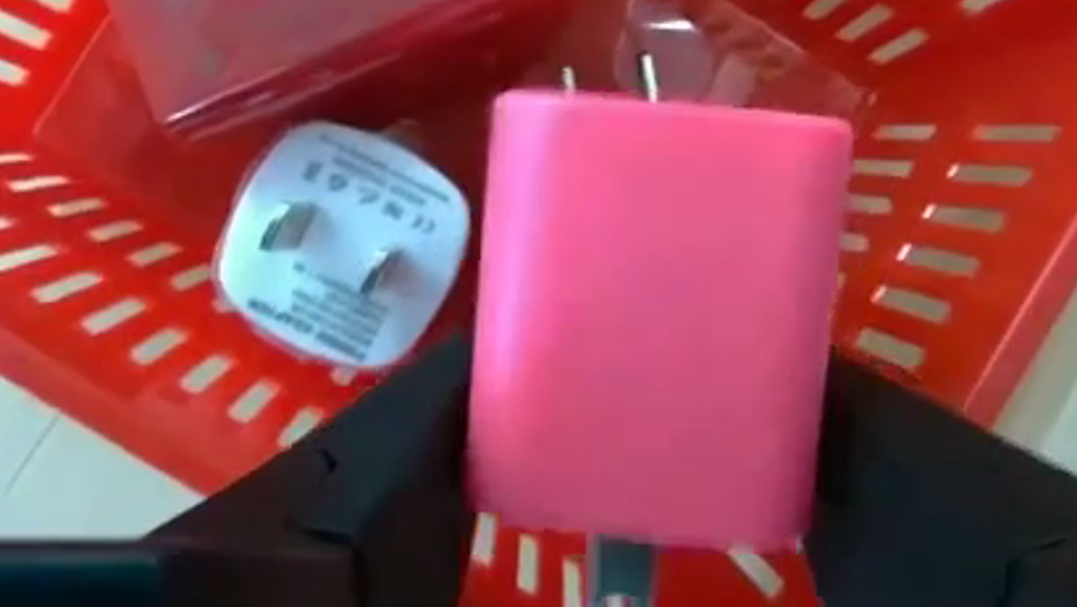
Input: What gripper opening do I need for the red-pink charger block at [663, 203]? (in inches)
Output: about 1.2 in
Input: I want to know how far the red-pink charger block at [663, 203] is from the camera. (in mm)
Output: about 72 mm
